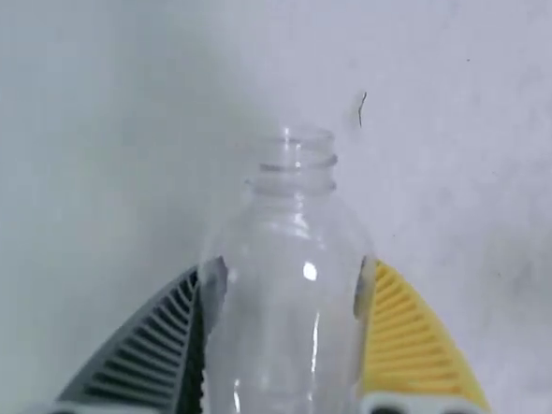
**How far does the camera sit from the spot at pixel x=206, y=85?**
8.3 inches

**nearer the camera? the spot at pixel x=157, y=363 or the spot at pixel x=174, y=129**
The spot at pixel x=157, y=363

**I need to know if the spot at pixel x=501, y=295 is closer than 5 inches to the camera.**
No

**distance from camera to the spot at pixel x=486, y=62?**
6.8 inches

**Compute the depth of the spot at pixel x=506, y=7 in camera coordinates.**
6.7 inches

**Checking: how far is the spot at pixel x=387, y=134 from my camera right now?**
7.2 inches

